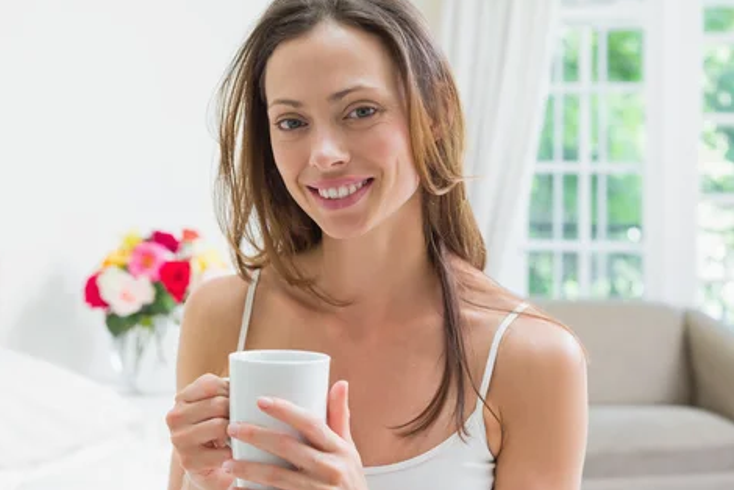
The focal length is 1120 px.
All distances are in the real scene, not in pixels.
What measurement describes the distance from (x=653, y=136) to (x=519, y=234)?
674 mm

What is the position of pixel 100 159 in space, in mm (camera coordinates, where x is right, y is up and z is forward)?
(-802, 256, 3345)

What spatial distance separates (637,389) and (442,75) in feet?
9.96

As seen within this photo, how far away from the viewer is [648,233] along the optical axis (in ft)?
14.9

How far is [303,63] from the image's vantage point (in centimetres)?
116

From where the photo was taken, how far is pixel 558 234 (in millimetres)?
4717

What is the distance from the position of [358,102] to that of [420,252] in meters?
0.25

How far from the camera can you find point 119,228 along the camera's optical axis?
347 cm

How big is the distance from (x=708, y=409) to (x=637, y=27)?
161 centimetres

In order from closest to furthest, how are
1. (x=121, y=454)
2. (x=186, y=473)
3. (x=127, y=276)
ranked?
(x=186, y=473) → (x=121, y=454) → (x=127, y=276)

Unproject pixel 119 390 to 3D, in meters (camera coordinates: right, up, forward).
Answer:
(-0.73, -0.43, 3.27)

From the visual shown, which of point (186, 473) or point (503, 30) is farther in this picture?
point (503, 30)

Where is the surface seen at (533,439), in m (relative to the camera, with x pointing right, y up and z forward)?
(0.18, -0.21, 1.19)

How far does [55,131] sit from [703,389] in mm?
2377

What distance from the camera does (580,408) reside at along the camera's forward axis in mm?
1218

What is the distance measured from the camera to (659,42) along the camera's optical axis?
14.7 ft

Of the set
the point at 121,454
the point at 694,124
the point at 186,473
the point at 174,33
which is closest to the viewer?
the point at 186,473

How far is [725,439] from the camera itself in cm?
358

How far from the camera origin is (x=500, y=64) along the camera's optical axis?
14.8 feet

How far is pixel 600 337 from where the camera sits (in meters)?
4.10

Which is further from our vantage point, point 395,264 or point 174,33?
point 174,33

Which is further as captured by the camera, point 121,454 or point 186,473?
point 121,454

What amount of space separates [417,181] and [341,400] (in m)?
0.34
